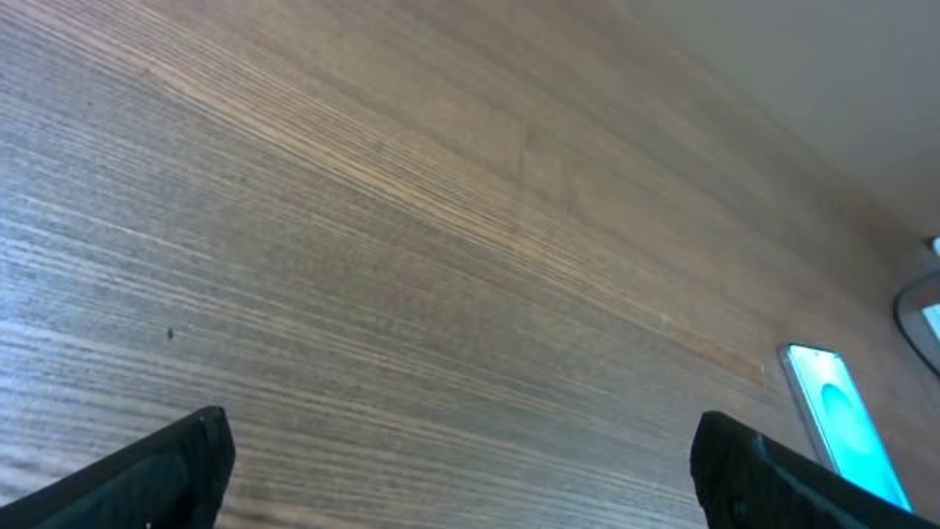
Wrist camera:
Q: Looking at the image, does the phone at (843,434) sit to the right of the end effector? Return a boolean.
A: true
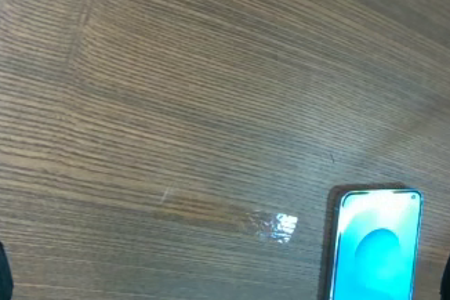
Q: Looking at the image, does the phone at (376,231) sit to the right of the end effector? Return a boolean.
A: true
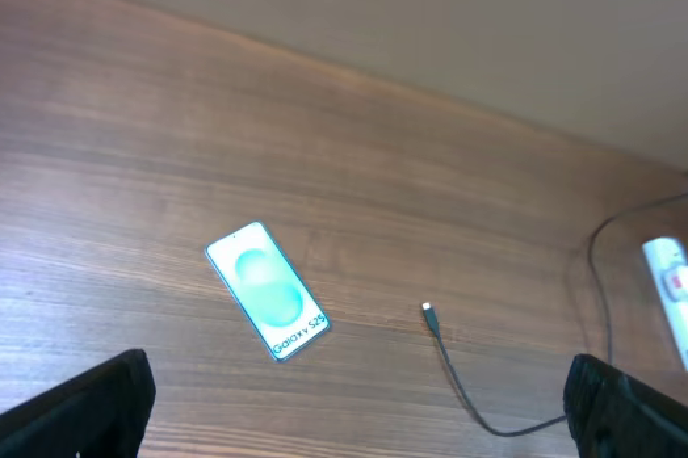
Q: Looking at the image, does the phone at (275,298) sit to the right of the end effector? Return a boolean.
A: false
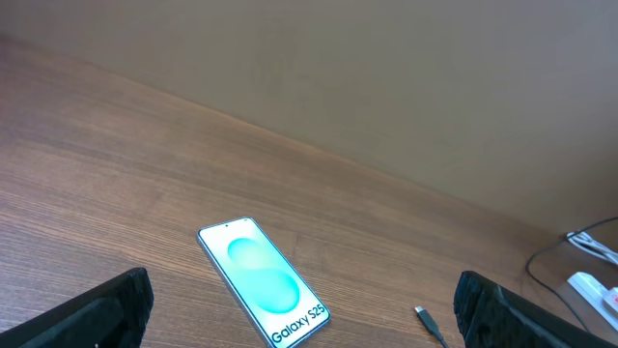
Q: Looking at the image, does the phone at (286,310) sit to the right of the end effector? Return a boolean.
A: false
